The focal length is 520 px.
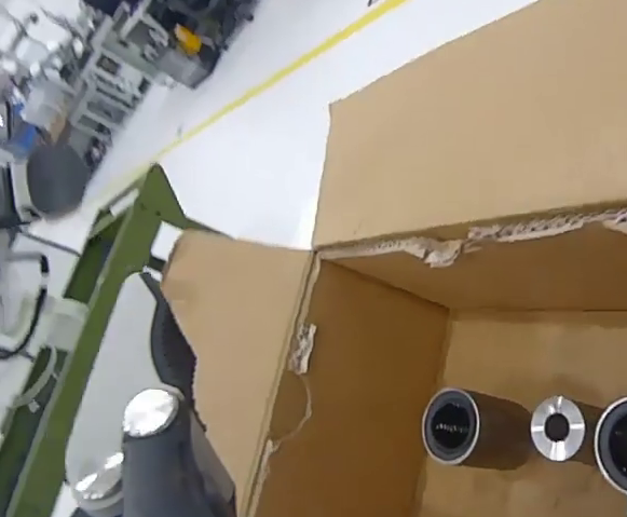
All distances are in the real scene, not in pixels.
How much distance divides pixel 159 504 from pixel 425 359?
39.0 cm

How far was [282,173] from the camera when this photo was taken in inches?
95.28

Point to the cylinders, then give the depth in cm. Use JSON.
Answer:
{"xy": [558, 429], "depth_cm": 30.0}

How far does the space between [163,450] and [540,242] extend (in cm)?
22.2

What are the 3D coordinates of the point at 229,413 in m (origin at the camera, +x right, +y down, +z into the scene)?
(-0.059, 0.109, 0.387)

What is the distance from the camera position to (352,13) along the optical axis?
8.340ft

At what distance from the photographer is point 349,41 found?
2462mm

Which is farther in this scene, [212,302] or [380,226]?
[212,302]

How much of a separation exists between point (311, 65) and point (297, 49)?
0.317 meters

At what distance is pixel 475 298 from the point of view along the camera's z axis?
1.326 ft

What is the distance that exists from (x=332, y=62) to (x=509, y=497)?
2413 mm

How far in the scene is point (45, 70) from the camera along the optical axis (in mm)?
4858

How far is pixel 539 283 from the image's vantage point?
322 millimetres

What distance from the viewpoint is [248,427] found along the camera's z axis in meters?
0.377

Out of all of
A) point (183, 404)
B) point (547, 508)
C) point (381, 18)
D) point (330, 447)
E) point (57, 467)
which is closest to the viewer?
point (183, 404)

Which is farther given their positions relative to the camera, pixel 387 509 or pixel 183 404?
pixel 387 509

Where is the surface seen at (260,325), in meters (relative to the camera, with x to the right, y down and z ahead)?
(-0.040, 0.049, 0.398)

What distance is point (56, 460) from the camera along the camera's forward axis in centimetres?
82.7
